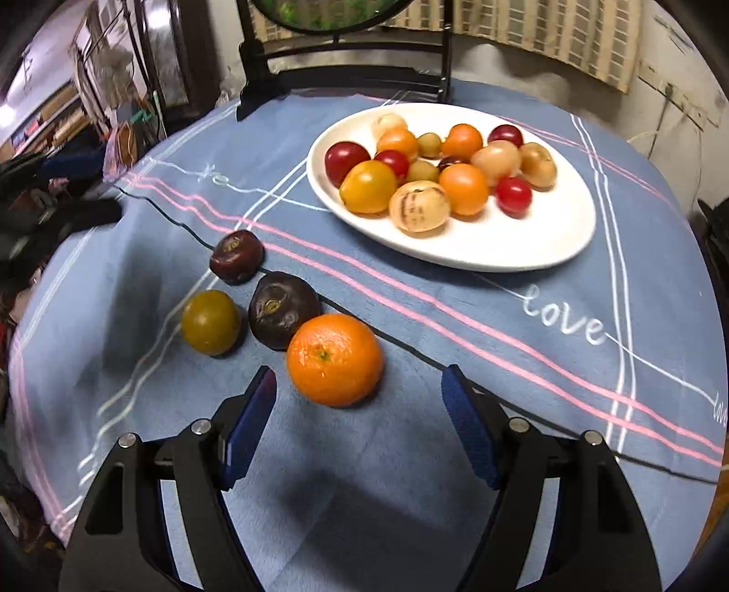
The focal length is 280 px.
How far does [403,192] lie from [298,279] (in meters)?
0.087

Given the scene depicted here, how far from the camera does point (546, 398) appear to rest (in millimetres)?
125

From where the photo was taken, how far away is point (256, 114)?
37.8 cm

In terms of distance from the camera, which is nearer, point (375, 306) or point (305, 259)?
point (375, 306)

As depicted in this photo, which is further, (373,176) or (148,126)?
(148,126)

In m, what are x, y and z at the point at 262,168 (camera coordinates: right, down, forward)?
(-0.108, -0.140, 0.269)

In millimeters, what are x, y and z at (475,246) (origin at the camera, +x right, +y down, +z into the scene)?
(80, -36, 181)

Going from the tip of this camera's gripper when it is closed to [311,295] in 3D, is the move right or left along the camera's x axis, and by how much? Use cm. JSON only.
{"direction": "left", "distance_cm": 2.9}

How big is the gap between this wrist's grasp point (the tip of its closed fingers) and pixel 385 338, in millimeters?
34

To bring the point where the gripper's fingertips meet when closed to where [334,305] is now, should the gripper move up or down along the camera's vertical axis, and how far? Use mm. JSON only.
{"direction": "up", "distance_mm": 32}

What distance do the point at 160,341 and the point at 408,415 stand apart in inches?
7.12

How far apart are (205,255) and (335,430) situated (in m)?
0.176

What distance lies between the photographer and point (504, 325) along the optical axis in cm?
15.3

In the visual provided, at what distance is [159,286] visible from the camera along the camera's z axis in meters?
0.195

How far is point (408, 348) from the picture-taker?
153mm

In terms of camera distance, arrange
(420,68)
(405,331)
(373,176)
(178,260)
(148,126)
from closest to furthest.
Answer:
1. (405,331)
2. (373,176)
3. (178,260)
4. (420,68)
5. (148,126)

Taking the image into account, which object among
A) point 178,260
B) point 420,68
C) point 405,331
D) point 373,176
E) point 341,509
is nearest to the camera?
point 341,509

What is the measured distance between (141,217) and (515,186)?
0.391 metres

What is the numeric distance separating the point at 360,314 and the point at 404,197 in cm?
7.9

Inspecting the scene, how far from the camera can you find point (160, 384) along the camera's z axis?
0.151 meters

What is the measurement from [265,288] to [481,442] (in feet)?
0.451

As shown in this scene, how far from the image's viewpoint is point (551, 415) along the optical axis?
0.120 meters

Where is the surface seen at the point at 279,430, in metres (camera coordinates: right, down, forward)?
(-0.044, 0.072, 0.135)

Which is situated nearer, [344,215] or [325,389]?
[325,389]

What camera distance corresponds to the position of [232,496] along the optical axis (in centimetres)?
11.3

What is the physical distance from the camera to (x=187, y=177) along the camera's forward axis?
287 mm

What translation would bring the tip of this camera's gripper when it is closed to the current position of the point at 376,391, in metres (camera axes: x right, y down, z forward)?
(0.007, 0.013, 0.013)
